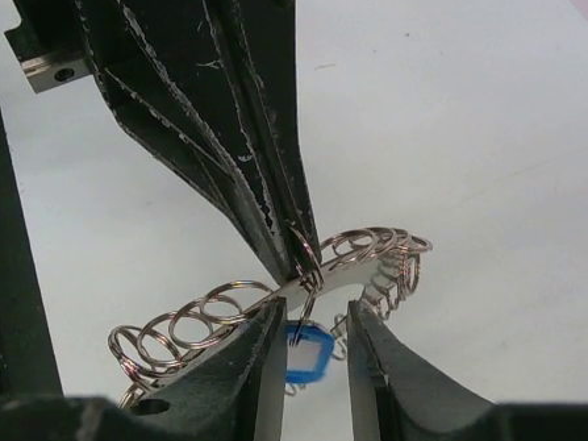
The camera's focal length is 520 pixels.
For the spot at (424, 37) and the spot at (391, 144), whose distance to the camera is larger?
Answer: Farther: the spot at (424, 37)
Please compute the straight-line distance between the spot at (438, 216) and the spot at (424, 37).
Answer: They're about 10 inches apart.
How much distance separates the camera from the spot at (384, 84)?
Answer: Approximately 22 inches.
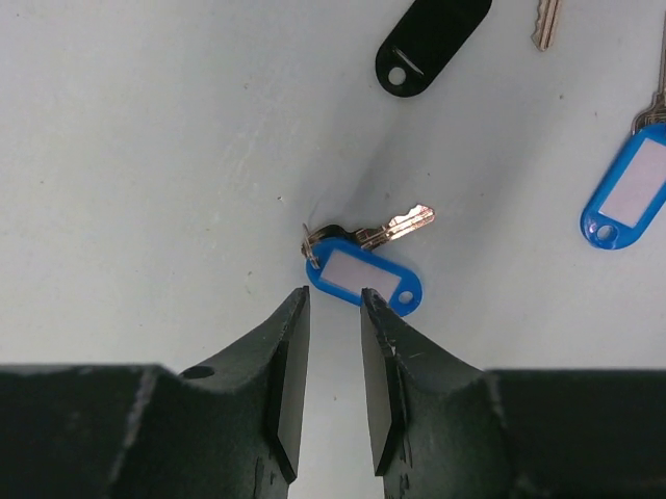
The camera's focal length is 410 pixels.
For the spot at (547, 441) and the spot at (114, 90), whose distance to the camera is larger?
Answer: Farther: the spot at (114, 90)
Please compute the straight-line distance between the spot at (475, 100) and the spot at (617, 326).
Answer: They're about 4 inches apart.
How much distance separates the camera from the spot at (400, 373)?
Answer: Approximately 3 inches.
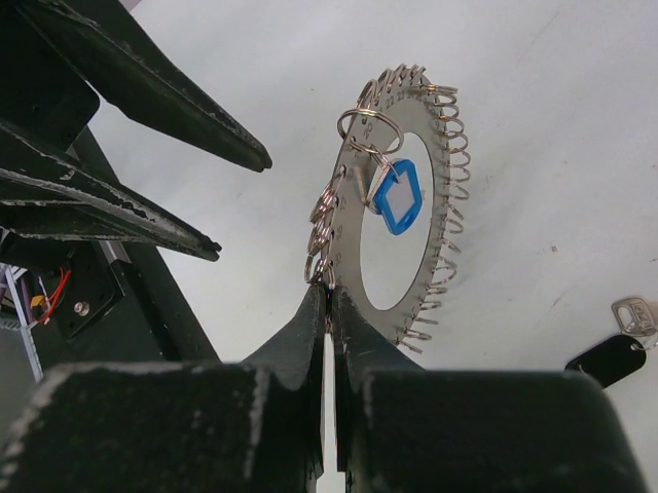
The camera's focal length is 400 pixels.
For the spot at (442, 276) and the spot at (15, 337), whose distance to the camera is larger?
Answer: Farther: the spot at (15, 337)
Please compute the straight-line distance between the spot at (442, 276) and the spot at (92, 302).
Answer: They're about 13 inches apart.
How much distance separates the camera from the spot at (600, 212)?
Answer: Approximately 11 inches.
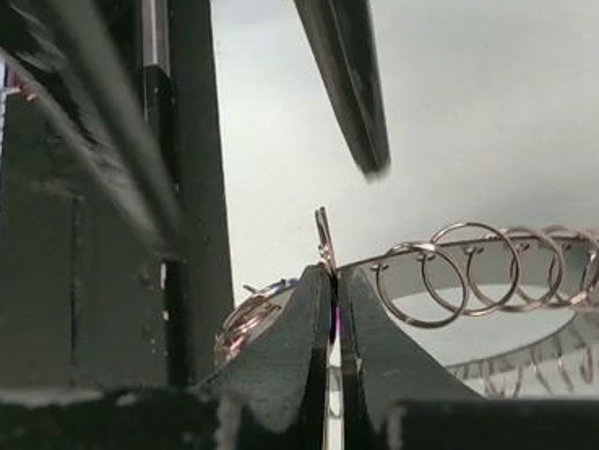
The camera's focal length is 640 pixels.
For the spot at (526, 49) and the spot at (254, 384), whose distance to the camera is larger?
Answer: Farther: the spot at (526, 49)
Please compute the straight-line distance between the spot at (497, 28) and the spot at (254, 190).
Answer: They're about 7 inches apart.
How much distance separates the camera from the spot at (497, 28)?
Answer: Approximately 15 inches.
